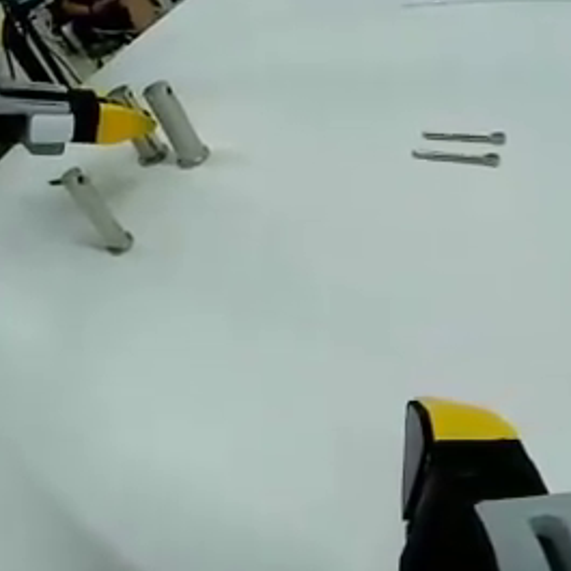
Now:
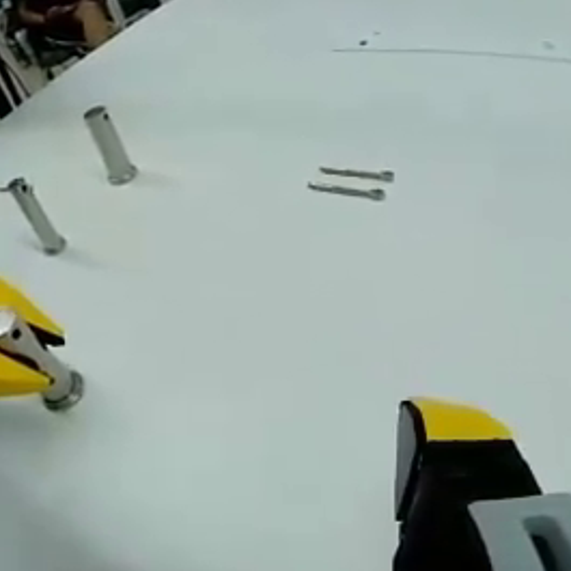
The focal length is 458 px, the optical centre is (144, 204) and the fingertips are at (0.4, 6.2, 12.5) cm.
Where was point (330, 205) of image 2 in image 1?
[438, 174]
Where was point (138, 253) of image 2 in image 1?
[219, 245]
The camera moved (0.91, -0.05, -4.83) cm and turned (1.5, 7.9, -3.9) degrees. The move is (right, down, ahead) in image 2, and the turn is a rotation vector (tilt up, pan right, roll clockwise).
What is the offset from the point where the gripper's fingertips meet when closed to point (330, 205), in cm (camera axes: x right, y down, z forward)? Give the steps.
Match in image 1: (438, 174)
Lens distortion: too large to triangulate
Depth by eye ≈ 27.5 cm
Right of the camera ≈ 11.8 cm
Down from the camera ≈ 0.1 cm
From the fingertips = (right, down, depth) - fingertips = (11.8, 0.1, 27.5) - (0.4, 6.2, 12.5) = (11.4, -6.1, 15.0) cm
Between the fingers? no
